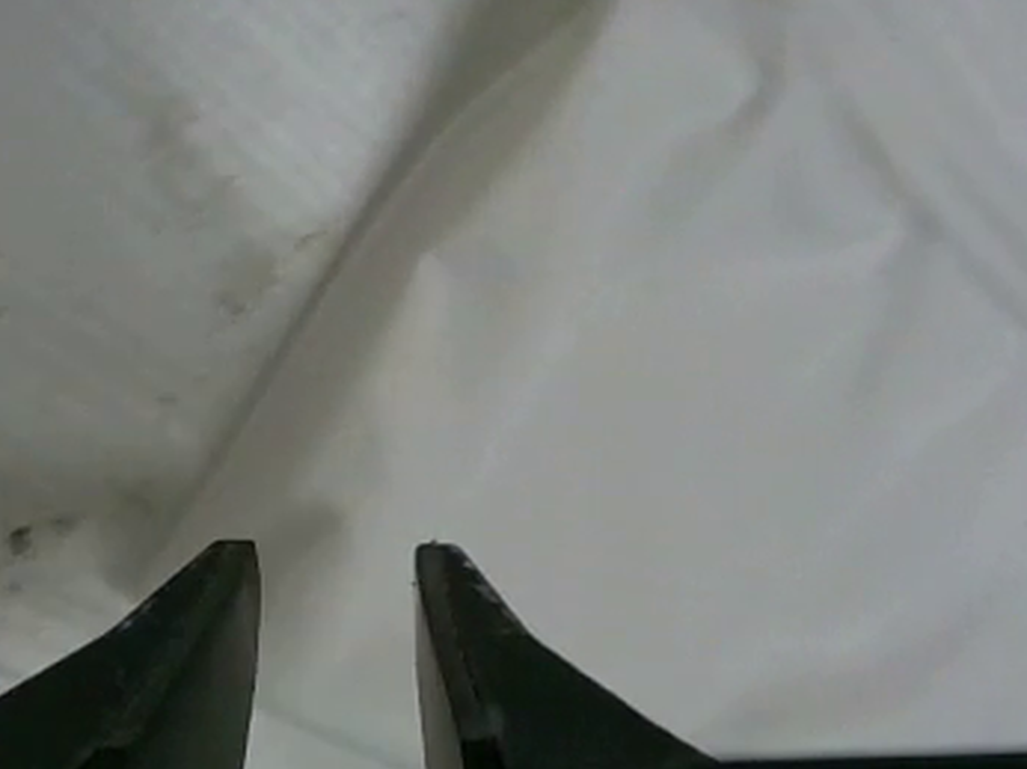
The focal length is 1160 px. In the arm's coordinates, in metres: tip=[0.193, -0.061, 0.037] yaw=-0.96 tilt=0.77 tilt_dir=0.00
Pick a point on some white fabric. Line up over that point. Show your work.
White fabric: at (799, 334)
Spot straight below the gripper: (253, 515)
Gap right in the image: about 0.103 m
Gap up in the image: about 0.018 m
Image right, in the arm's axes = (cos(yaw), sin(yaw)) = (cos(-0.96), sin(-0.96)) = (0.574, -0.819)
Image up, in the arm's axes = (-sin(yaw), cos(yaw)) = (0.819, 0.574)
Move = gap right * image right + gap up * image up = 0.103 * (0.574, -0.819) + 0.018 * (0.819, 0.574) = (0.074, -0.074) m
Target = tip + move = (0.193, -0.061) + (0.074, -0.074) = (0.267, -0.135) m
Length of the move = sqrt(0.074^2 + (-0.074)^2) = 0.105 m
Lined up to begin with (within 0.02 m)? 0.105 >= 0.02, so no
